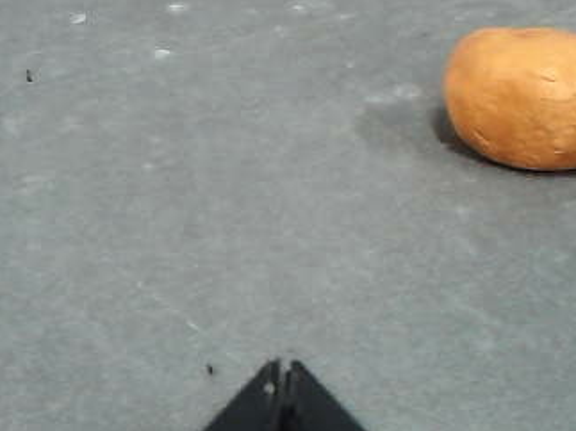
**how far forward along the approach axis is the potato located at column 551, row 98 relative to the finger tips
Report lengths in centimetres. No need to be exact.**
~22 centimetres

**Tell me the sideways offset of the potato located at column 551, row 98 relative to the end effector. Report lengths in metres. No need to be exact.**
0.11 metres right

